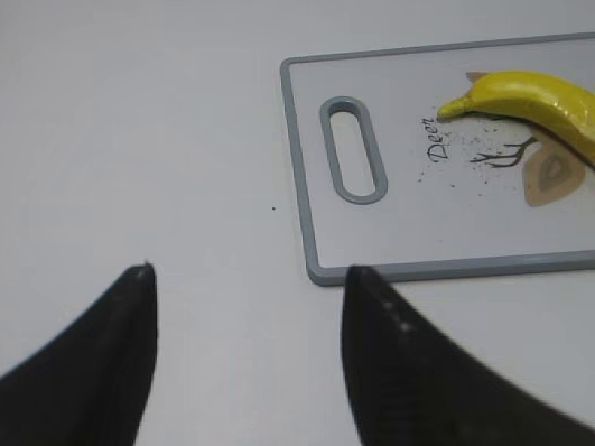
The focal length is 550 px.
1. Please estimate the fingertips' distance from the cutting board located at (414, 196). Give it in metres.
Right now, the cutting board is 0.307 m from the gripper tips.
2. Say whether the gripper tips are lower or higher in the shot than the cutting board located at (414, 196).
In the shot, the gripper tips appear lower than the cutting board located at (414, 196).
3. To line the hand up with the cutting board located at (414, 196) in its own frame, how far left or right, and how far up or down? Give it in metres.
Aligning the claw with the cutting board located at (414, 196) in gripper coordinates takes 0.123 m to the right and 0.092 m down.
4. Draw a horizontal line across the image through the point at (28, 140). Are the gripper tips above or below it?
The gripper tips appear below the point at (28, 140) in the image.
